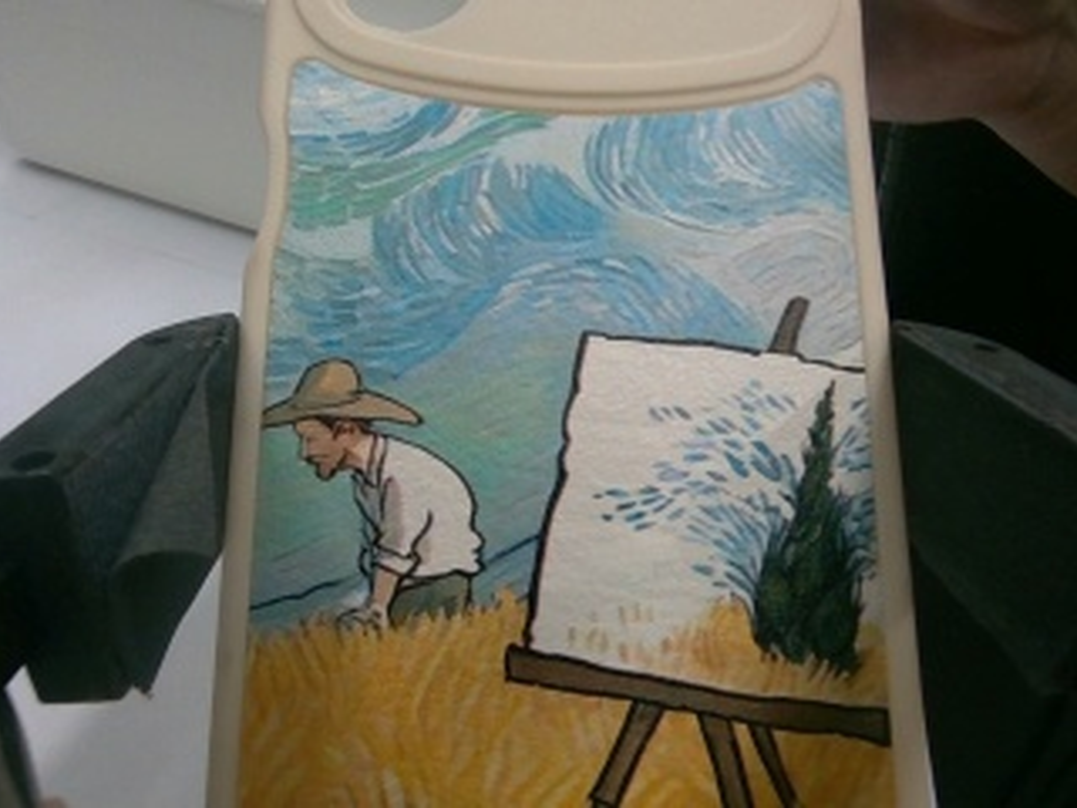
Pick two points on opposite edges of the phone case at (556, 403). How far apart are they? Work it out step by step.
True size ≈ 7.9 cm
Opposite edges: (240, 403), (890, 403)
Size in pixels = 890 - 240 = 650 px
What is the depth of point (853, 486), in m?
0.084
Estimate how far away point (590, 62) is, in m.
0.098
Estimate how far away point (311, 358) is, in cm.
8.9
